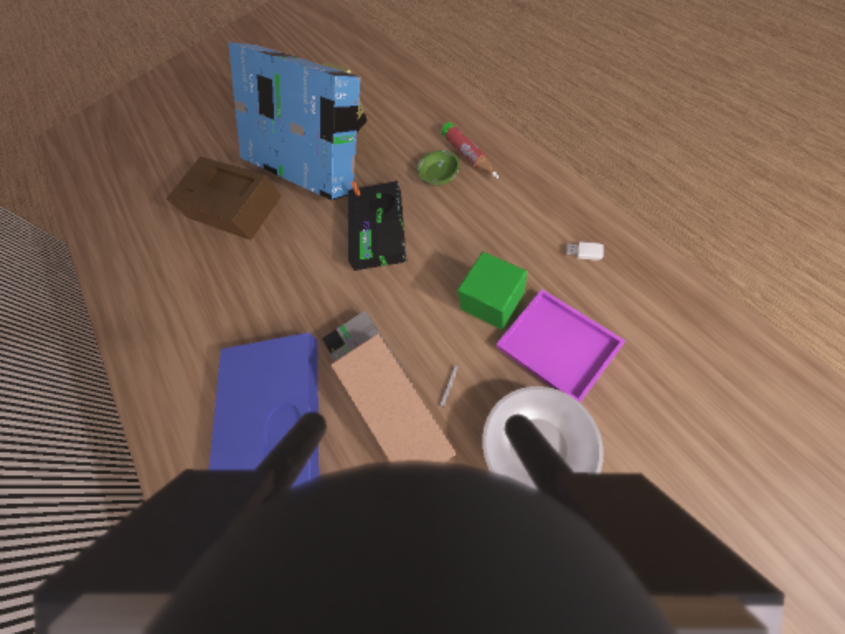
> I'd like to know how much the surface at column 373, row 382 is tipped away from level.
14 deg
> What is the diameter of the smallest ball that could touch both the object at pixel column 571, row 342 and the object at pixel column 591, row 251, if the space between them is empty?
0.05m
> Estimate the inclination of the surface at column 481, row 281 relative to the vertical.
90 deg
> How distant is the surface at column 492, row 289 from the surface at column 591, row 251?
0.13m
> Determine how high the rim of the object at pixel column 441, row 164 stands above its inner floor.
0.01m
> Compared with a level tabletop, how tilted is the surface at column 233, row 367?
0 deg
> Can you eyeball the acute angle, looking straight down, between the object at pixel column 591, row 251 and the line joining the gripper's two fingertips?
11 deg
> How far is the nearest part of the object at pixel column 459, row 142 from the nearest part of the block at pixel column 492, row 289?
0.13m
